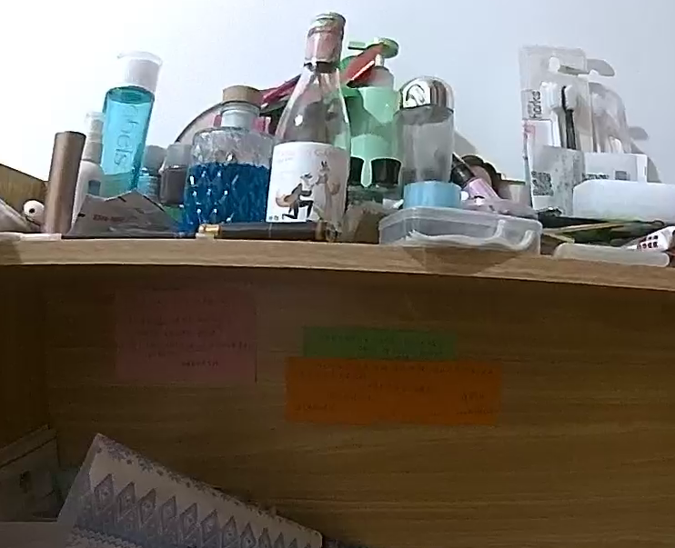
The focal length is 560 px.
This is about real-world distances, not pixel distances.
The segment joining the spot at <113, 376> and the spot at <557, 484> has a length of 461 mm.
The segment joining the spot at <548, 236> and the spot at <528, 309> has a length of 198 mm.
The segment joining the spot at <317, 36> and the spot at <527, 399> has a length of 378 mm.
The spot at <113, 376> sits 521 mm from the camera.
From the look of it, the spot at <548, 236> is 333 mm from the camera.
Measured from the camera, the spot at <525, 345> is 513 mm away.
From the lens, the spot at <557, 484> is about 502 mm away.
